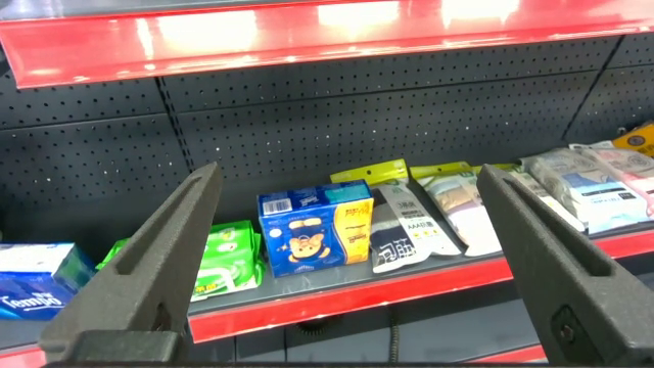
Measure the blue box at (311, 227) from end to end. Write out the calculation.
True size ~ 15.7 cm
Endpoints: (264, 236), (371, 218)
Size in pixels = sqrt((371 - 264)**2 + (236 - 218)**2) = 109 px
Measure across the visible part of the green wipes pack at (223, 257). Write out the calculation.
True size ~ 10.3 cm
Endpoints: (219, 224), (229, 292)
Size in pixels = sqrt((229 - 219)**2 + (292 - 224)**2) = 69 px
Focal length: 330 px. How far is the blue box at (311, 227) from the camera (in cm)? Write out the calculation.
Distance = focal length * true size / size in pixels = 330 * 15.7 / 109 = 47.5 cm
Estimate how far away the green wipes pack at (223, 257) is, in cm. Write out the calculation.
Distance = focal length * true size / size in pixels = 330 * 10.3 / 69 = 49.3 cm
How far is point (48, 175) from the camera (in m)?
0.58
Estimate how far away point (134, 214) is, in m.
0.67
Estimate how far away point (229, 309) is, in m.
0.50
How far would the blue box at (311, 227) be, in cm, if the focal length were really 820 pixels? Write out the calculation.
Distance = focal length * true size / size in pixels = 820 * 15.7 / 109 = 118.1 cm
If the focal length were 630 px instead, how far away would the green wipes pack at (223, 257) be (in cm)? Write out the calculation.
Distance = focal length * true size / size in pixels = 630 * 10.3 / 69 = 94.0 cm
